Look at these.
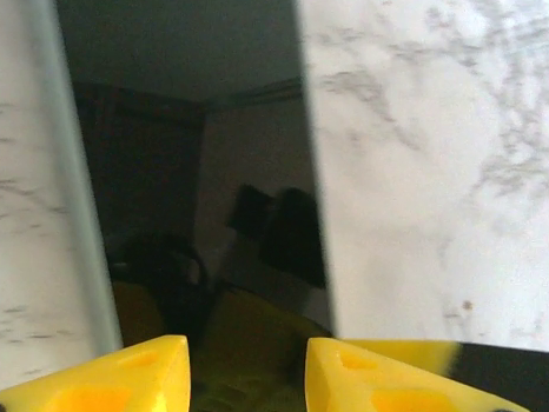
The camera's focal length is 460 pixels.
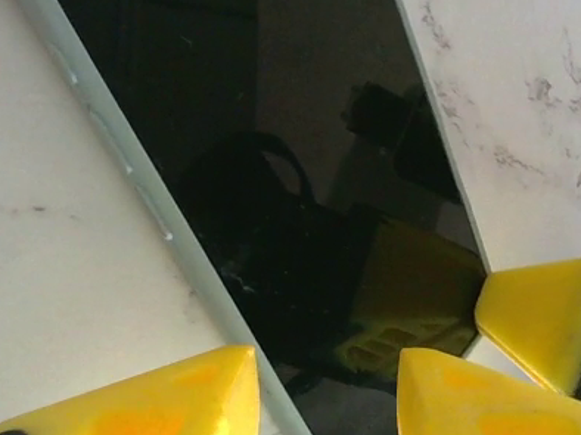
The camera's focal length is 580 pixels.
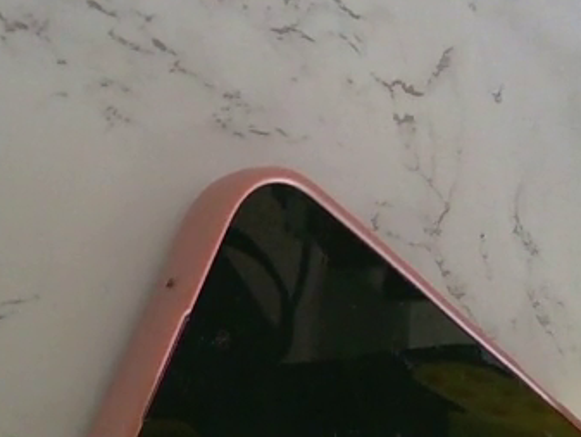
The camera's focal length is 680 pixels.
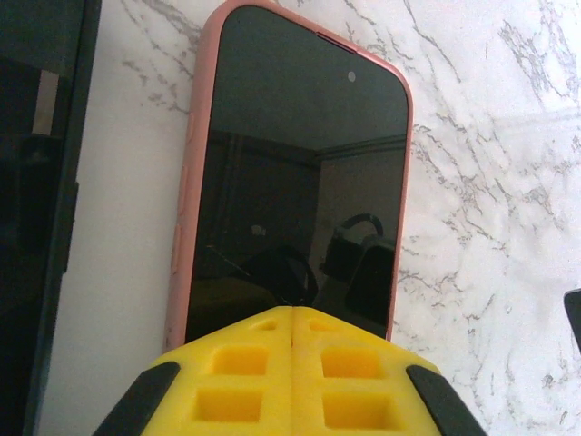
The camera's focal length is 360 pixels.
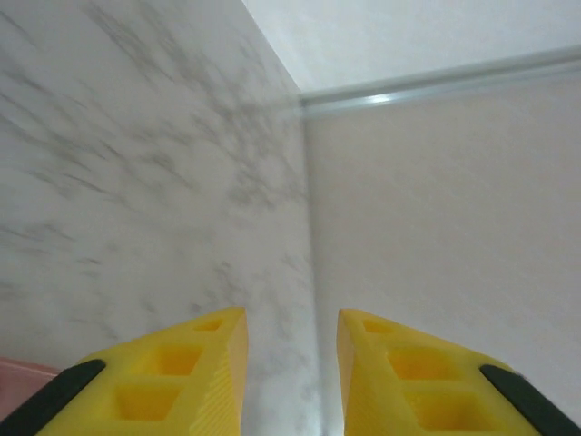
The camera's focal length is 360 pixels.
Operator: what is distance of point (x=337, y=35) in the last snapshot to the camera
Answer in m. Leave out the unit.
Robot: 0.55
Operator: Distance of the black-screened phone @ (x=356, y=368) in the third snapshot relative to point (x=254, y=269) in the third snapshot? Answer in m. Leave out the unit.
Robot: 0.03
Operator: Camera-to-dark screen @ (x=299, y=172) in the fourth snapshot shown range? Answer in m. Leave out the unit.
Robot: 0.10
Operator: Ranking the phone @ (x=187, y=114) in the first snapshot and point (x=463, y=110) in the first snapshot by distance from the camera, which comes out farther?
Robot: point (x=463, y=110) in the first snapshot
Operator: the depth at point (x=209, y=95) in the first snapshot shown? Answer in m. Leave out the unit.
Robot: 0.12
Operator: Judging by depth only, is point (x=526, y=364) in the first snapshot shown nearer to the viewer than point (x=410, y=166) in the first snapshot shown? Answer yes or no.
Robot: Yes
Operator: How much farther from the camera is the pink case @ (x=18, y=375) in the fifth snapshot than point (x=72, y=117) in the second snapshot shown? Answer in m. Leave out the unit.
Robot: 0.05
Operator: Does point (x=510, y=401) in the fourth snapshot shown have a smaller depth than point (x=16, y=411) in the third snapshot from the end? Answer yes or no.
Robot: No
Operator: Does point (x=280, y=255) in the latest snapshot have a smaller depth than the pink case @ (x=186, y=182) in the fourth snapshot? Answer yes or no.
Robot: No
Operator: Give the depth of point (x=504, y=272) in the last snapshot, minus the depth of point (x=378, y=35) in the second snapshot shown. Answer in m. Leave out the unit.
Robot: 0.53
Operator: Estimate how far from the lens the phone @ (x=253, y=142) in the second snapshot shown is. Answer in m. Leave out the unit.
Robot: 0.12
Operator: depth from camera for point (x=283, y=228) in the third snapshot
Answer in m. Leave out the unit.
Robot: 0.11
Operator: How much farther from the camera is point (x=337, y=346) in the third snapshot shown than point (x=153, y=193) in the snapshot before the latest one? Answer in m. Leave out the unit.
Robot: 0.03
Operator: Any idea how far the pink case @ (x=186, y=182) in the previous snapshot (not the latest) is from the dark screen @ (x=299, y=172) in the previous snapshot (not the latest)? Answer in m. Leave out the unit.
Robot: 0.03
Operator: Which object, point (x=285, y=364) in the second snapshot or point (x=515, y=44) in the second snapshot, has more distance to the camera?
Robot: point (x=515, y=44) in the second snapshot
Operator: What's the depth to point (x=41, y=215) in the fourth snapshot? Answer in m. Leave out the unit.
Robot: 0.06
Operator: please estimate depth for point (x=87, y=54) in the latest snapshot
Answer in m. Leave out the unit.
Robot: 0.20
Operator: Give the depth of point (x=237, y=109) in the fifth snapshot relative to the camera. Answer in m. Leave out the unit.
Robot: 0.41
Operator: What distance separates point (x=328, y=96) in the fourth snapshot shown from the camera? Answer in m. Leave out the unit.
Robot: 0.10
